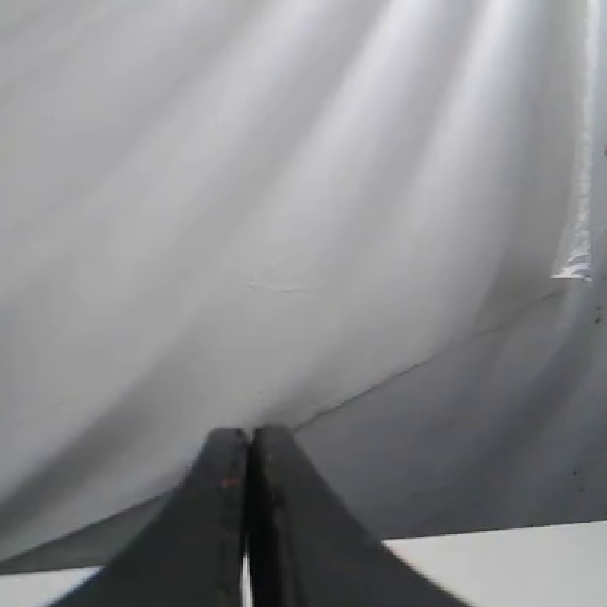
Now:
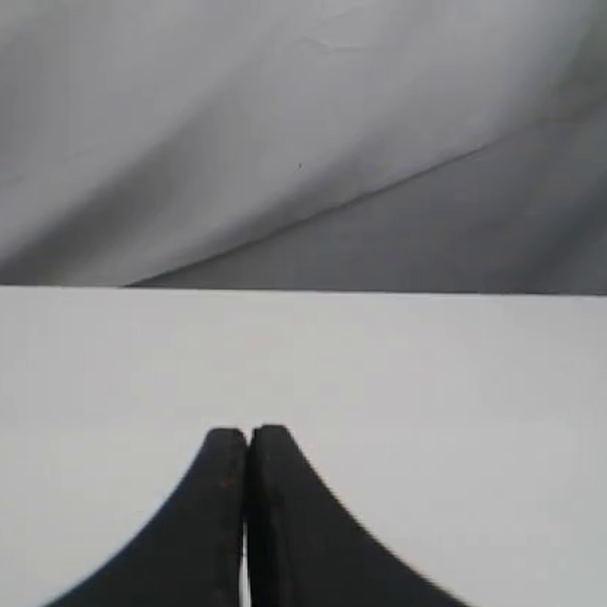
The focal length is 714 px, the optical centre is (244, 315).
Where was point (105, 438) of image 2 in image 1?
out of view
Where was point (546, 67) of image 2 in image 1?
[472, 288]
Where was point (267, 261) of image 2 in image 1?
hidden
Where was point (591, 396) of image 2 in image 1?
out of view
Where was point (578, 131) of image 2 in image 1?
[510, 337]
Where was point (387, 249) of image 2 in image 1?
[349, 456]
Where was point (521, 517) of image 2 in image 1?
out of view
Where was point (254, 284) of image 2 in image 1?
hidden
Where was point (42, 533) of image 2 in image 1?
out of view
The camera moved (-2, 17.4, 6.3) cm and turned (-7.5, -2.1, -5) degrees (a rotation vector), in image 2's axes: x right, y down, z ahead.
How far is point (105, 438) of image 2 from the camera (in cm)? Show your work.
Match in image 1: out of view, so can't triangulate
Estimated depth ≈ 49.1 cm
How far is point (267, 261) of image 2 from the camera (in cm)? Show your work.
Match in image 1: hidden, so can't triangulate
Estimated depth ≈ 98.7 cm
